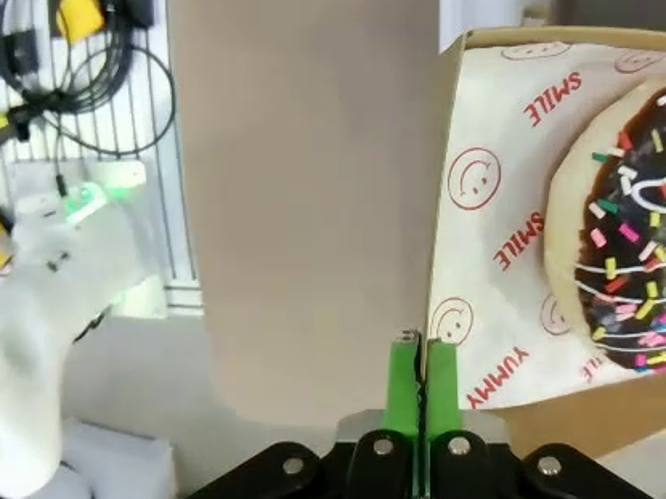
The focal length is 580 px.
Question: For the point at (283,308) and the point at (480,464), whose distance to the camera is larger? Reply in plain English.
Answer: The point at (283,308).

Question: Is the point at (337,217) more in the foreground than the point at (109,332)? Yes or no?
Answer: Yes.

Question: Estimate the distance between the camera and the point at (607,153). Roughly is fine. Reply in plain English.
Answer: Close to 13 cm.

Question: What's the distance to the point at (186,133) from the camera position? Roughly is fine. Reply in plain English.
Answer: Approximately 57 cm.

